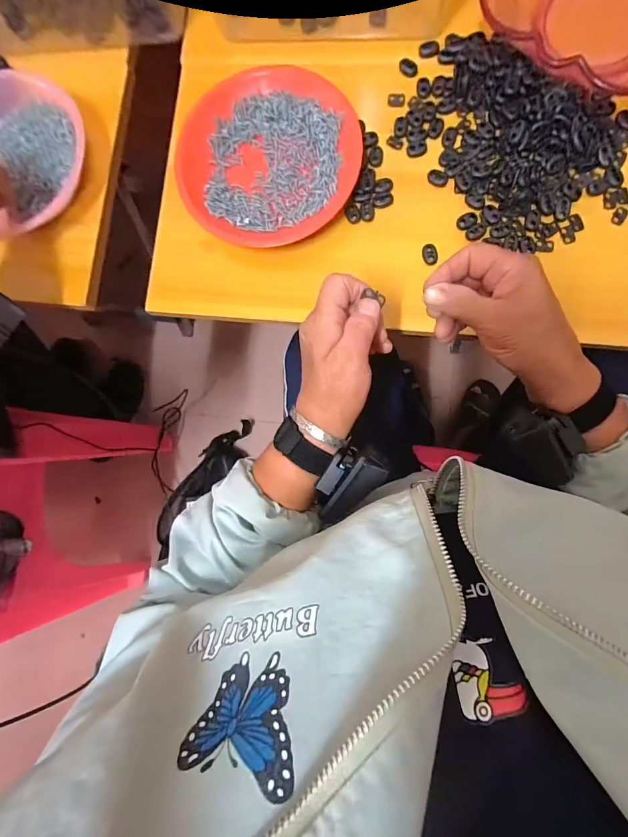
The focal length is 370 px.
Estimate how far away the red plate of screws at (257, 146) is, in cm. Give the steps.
Edges: (174, 156), (362, 156)
True size ~ 20.2 cm
Apparent size = 362 - 174 = 188 px
Depth = focal length * true size / apparent size = 370 * 20.2 / 188 = 39.8 cm
